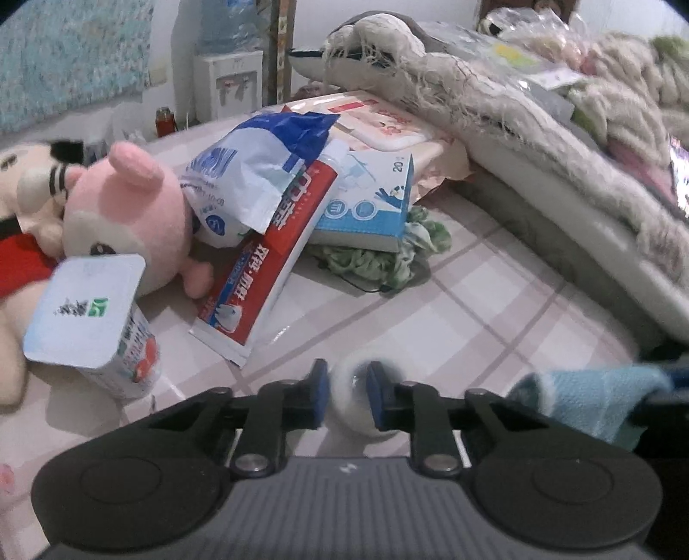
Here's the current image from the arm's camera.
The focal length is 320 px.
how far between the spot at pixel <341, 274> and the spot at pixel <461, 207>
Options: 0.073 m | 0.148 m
0.148 m

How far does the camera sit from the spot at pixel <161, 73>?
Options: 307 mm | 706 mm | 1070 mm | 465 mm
1070 mm

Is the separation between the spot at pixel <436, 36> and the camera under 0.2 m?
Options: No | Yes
No

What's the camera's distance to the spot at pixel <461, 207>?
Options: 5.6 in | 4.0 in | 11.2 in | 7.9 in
11.2 in

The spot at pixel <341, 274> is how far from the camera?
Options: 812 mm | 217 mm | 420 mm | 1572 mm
217 mm

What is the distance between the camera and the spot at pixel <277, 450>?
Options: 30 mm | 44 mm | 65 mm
65 mm

